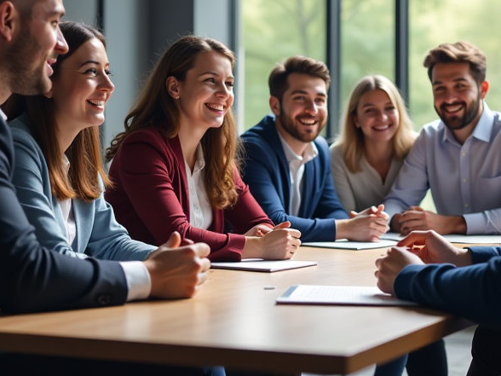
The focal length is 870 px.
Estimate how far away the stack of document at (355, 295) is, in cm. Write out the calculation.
Edges: (275, 300), (417, 304)
Physical span ~ 28.9 cm
Span in pixels = sqrt((417 - 275)**2 + (304 - 300)**2) = 142 px
Depth = focal length * physical span / span in pixels = 870 * 28.9 / 142 = 177.1 cm
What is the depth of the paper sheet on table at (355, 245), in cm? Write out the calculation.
Edges: (302, 245), (395, 245)
Physical span ~ 32.2 cm
Span in pixels = 395 - 302 = 93 px
Depth = focal length * physical span / span in pixels = 870 * 32.2 / 93 = 301.2 cm
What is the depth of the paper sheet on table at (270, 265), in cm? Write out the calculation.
Edges: (210, 265), (315, 265)
Physical span ~ 28.4 cm
Span in pixels = 315 - 210 = 105 px
Depth = focal length * physical span / span in pixels = 870 * 28.4 / 105 = 235.3 cm
